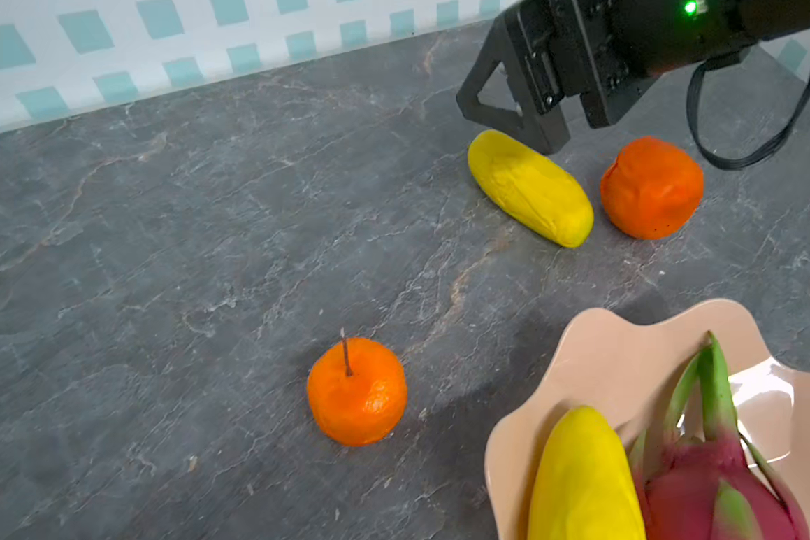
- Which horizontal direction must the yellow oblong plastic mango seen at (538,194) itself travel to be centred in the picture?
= left
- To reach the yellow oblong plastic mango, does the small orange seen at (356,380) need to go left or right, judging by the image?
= right
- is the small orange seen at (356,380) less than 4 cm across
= Nope
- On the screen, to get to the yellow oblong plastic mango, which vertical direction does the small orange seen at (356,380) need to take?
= up
